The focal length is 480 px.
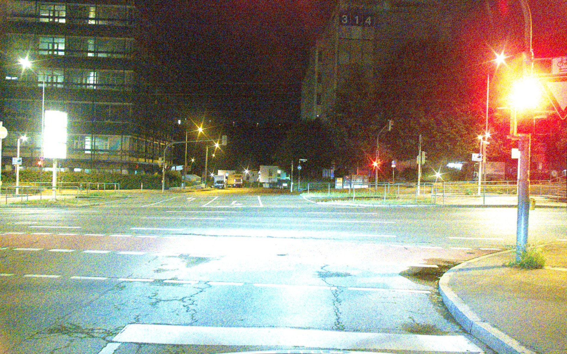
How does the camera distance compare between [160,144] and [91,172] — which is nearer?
[91,172]

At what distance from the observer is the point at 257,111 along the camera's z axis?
3119cm

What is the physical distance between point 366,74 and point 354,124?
6616 mm

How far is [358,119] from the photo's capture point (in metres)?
54.8

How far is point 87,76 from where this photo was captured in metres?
61.5

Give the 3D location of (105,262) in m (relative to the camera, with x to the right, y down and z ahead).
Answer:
(-3.15, 1.46, 8.25)

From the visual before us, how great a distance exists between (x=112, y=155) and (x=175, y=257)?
5372 cm

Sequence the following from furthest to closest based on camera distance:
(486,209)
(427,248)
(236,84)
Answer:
(236,84), (486,209), (427,248)

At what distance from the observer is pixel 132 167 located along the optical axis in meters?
60.3

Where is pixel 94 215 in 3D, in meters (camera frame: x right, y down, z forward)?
(-7.48, 1.53, 18.41)

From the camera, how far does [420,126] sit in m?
53.0

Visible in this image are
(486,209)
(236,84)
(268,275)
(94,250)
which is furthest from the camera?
(236,84)

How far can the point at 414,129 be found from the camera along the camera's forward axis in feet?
175

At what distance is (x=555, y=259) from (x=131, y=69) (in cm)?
5732

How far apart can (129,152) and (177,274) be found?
53.7 metres

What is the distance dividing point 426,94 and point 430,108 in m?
1.94

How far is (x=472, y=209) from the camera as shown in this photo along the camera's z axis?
2159 cm

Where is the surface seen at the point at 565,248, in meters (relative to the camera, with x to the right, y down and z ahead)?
(6.25, 1.60, 10.74)

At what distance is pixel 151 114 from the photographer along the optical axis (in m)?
67.0

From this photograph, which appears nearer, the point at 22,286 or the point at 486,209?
the point at 22,286

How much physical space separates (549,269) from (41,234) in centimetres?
1152

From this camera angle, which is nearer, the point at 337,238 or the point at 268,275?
the point at 268,275

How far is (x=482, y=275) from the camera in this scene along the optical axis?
773 cm
